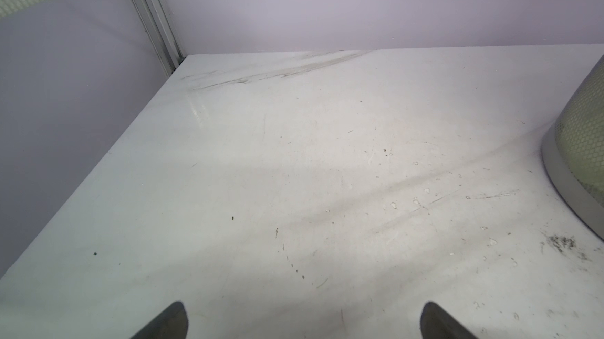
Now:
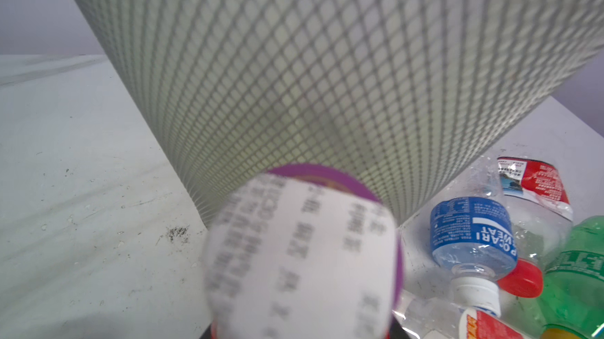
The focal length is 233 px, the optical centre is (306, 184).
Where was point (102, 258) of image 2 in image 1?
[481, 255]
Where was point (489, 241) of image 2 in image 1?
out of view
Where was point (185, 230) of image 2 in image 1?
[572, 242]
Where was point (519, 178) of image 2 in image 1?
out of view
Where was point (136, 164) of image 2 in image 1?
[453, 152]
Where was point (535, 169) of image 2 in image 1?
out of view
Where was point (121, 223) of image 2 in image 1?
[478, 217]
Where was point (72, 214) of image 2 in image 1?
[416, 196]
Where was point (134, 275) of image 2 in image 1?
[537, 288]
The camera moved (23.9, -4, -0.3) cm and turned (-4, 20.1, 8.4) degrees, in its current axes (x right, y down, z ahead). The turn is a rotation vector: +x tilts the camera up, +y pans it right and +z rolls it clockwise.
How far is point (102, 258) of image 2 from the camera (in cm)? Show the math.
In image 1: (481, 255)
Lens distortion: small
Corrected for the turn = (481, 255) rotated by (4, -20.1, -8.4) degrees = (381, 211)
Parallax in x = 381 − 102 = 279 px
Pixels from centre = 381 − 306 = 75 px
Depth = (focal length × move right − pixels from centre × move ahead) ÷ parallax = (233 × 23.9 − 75 × (-0.3)) ÷ 279 = (5568.7 − (-22.5)) ÷ 279 = 5591.2 ÷ 279 = 20.0 cm
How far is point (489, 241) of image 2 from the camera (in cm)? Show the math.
In image 1: out of view, so can't triangulate
Depth ≈ 19.0 cm
